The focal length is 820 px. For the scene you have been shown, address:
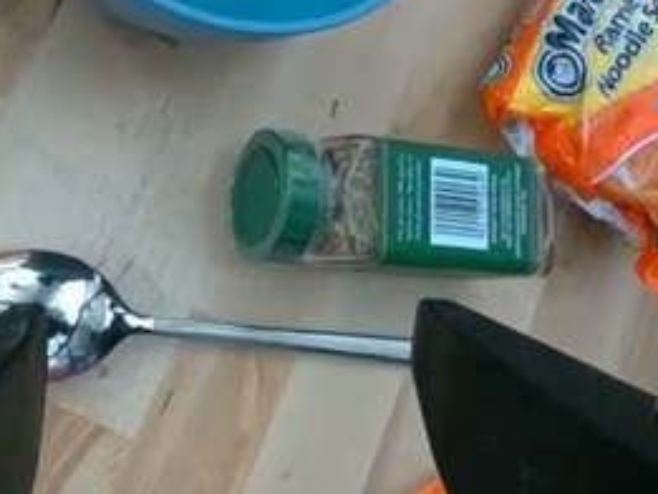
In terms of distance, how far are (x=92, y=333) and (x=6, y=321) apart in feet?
0.55

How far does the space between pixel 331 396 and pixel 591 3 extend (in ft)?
0.60

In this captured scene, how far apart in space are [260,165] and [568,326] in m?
0.16

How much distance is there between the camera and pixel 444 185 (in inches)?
11.14

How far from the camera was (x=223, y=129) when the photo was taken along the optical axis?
291 millimetres

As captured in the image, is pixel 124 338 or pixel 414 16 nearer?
pixel 124 338

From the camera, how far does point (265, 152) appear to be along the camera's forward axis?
10.53 inches

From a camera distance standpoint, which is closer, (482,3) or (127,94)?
(127,94)

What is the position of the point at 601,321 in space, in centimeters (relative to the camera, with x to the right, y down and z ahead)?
(10.9, 3.0, 36.9)

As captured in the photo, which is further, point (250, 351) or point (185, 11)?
point (250, 351)

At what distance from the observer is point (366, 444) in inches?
12.24

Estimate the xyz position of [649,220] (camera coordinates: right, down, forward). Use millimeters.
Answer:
(118, -11, 338)

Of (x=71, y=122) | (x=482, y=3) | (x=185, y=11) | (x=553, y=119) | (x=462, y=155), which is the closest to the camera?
(x=185, y=11)

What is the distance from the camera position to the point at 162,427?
27.3cm

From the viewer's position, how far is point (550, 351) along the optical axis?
0.314 feet

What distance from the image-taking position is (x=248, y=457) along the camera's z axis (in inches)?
11.33

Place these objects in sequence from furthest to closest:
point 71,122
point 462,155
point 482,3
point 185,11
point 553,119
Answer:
point 482,3
point 553,119
point 462,155
point 71,122
point 185,11

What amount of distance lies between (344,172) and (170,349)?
0.273 ft

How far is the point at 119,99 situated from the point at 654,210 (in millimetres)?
203

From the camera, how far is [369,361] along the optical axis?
0.31 metres

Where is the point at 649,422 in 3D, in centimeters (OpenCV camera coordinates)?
(2.7, 1.5, 7.9)

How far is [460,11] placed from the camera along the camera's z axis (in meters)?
0.34
